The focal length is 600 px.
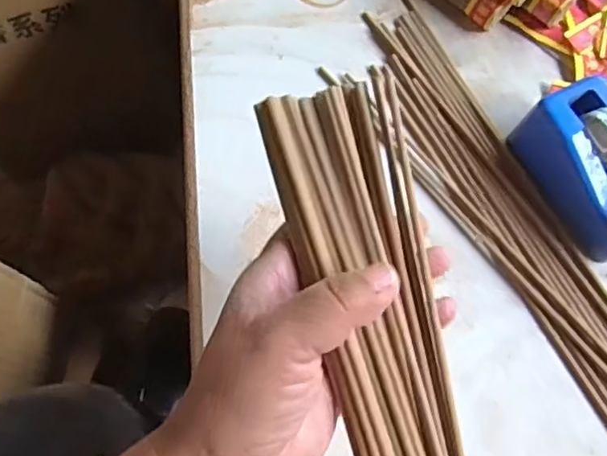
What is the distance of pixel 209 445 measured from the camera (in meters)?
0.225

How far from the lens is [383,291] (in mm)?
229

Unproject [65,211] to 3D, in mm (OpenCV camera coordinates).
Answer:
(-295, -20, 738)

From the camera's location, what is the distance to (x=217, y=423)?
8.78 inches

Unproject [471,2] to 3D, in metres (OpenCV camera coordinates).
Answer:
(0.120, -0.160, 0.421)

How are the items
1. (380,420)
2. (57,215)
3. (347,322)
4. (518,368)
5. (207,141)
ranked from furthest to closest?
(57,215), (207,141), (518,368), (380,420), (347,322)

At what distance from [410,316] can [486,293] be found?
0.417 ft

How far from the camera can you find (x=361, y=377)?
252 millimetres

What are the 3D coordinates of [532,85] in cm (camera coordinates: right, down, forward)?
(16.1, -10.0, 42.1)

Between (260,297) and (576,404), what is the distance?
0.700 ft

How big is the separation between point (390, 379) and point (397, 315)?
2.6 cm

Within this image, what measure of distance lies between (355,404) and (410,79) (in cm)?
24.1

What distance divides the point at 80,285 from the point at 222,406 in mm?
567

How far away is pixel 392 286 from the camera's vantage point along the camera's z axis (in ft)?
0.756

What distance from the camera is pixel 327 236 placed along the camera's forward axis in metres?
0.252

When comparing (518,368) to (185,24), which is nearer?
(518,368)

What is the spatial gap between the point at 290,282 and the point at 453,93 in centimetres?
22.4

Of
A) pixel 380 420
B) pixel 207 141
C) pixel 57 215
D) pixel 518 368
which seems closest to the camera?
pixel 380 420

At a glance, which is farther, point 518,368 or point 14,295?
point 14,295

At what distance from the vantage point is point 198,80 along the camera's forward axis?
0.408 metres

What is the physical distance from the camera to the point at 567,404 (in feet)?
1.154

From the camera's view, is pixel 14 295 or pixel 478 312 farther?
pixel 14 295

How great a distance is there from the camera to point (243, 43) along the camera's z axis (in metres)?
0.421
